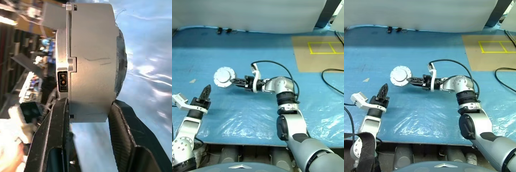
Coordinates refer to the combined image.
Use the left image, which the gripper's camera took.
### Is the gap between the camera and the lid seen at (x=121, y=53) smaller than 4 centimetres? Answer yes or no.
no

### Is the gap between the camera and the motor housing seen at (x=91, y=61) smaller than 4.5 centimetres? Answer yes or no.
no

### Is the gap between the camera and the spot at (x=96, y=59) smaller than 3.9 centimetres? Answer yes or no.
no

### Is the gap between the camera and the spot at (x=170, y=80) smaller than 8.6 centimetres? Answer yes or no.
no

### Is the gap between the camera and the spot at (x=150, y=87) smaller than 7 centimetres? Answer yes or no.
no

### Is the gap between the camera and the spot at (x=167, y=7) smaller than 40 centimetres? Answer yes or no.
yes

